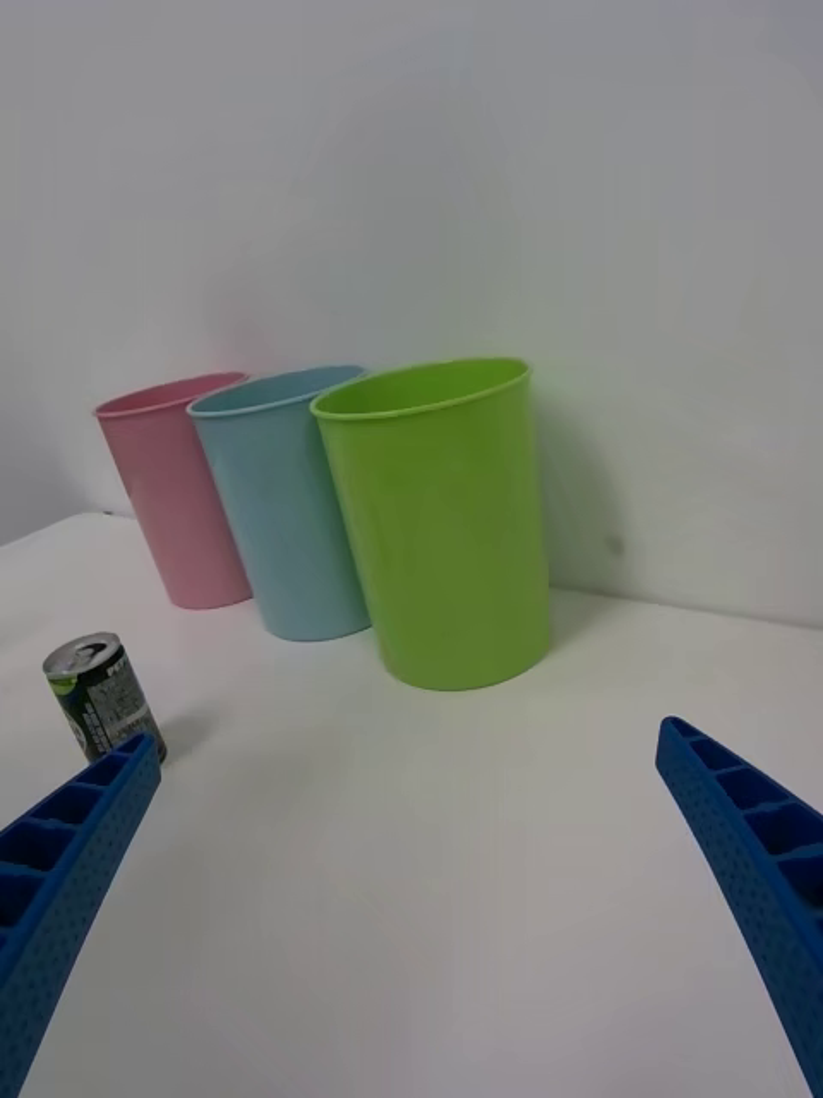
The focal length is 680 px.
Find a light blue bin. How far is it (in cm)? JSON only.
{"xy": [273, 474], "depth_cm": 55.8}
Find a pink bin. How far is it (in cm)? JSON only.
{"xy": [158, 455], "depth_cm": 64.7}
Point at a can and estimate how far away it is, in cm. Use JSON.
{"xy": [102, 695], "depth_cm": 45.8}
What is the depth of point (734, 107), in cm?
39.8
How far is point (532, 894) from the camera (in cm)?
35.0
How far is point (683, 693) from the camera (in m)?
0.468
